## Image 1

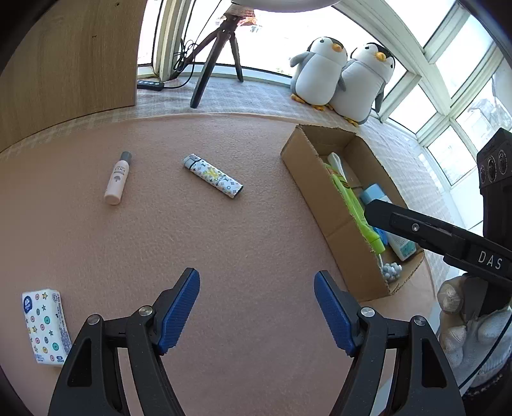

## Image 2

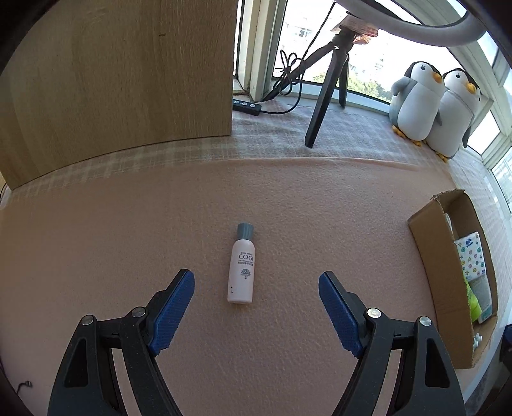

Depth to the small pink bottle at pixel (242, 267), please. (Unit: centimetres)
~17.1 centimetres.
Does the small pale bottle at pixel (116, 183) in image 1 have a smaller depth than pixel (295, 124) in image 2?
Yes.
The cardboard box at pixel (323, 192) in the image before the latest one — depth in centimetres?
~25.7 centimetres.
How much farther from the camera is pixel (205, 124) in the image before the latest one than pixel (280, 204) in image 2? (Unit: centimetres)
8.4 centimetres.
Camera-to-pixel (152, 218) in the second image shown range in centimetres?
~20.3 centimetres.
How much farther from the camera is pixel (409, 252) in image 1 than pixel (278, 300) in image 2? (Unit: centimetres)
10.1 centimetres.
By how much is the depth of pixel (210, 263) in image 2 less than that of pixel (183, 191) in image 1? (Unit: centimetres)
5.1 centimetres.
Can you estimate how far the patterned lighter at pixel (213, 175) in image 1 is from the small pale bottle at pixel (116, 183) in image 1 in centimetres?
~12.6 centimetres.
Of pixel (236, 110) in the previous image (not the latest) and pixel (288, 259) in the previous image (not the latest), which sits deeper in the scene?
Pixel (236, 110) in the previous image (not the latest).
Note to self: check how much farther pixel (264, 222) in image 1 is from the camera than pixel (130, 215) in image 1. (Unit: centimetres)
~5.7 centimetres.
